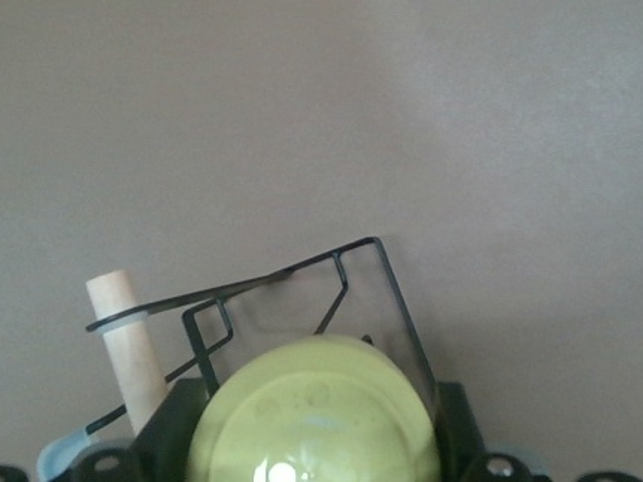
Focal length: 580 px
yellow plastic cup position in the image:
(314, 449)
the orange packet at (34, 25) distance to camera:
Not in frame.
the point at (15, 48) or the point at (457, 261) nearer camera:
The point at (457, 261).
